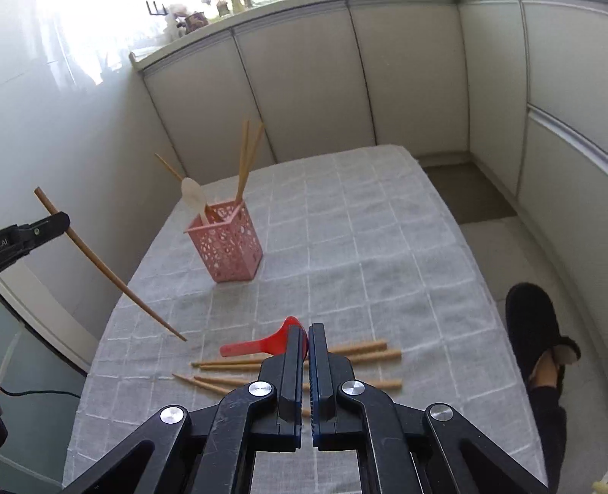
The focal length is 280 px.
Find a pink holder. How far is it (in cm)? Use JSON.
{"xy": [228, 247], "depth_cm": 36.6}
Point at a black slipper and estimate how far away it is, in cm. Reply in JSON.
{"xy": [532, 328], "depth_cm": 38.6}
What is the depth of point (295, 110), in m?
0.90
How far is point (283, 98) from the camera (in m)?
0.87
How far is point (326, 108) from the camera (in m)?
0.89
